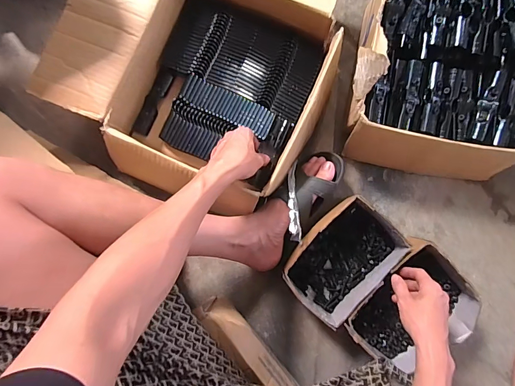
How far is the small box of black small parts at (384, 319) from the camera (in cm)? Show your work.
Edge pixels: (446, 258), (370, 356)
Actual size ≈ 22.3 cm
Size in pixels = sqrt((446 - 370)^2 + (356 - 258)^2) = 124 px
Focal length ≈ 350 px
Depth = focal length * actual size / size in pixels = 350 * 22.3 / 124 = 62.9 cm
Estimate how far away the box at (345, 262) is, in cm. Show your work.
Edge pixels: (382, 216), (302, 304)
Actual size ≈ 22.0 cm
Size in pixels = sqrt((382 - 302)^2 + (304 - 216)^2) = 119 px
Depth = focal length * actual size / size in pixels = 350 * 22.0 / 119 = 64.7 cm
